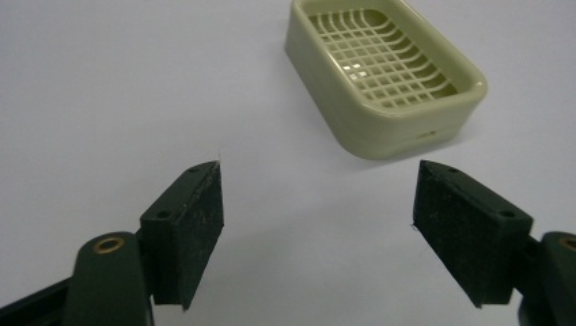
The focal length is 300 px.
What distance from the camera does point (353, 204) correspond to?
147 mm

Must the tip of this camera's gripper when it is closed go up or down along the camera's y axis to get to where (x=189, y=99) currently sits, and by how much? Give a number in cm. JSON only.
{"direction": "up", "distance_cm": 4.6}

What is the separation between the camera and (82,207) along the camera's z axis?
0.13m

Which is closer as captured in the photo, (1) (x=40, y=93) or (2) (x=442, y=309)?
(2) (x=442, y=309)

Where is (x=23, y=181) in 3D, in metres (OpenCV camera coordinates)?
(-0.125, 0.009, 0.138)

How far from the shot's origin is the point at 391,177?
0.520 ft

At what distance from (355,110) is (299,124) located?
0.04 metres

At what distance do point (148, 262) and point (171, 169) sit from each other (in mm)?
89

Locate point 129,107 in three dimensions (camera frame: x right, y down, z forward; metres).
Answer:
(-0.092, -0.032, 0.170)

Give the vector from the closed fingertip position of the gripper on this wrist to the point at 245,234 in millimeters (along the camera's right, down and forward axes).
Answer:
(-29, 25, 20)

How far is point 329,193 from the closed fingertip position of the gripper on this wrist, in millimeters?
38

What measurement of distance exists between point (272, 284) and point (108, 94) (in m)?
0.15

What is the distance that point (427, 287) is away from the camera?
12.7 centimetres

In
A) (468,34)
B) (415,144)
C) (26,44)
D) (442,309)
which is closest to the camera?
(442,309)

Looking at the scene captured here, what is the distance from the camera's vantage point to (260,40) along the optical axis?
0.22 meters

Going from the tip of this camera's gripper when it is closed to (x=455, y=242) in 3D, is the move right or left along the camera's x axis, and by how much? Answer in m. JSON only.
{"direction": "right", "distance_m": 0.036}

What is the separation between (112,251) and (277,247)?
8.0 centimetres

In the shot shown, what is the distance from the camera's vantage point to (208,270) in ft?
0.40

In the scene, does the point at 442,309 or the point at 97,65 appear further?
the point at 97,65

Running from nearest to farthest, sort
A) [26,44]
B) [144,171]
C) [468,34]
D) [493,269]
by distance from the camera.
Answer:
[493,269]
[144,171]
[26,44]
[468,34]

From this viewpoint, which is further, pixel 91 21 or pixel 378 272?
pixel 91 21

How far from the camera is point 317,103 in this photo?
17.9cm

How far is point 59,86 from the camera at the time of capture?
0.17 meters

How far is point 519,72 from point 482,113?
0.07 m

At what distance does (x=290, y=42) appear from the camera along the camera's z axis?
19.6 cm

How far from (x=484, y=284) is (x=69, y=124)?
0.641ft

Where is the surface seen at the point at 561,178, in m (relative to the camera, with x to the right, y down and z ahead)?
(0.158, 0.009, 0.169)
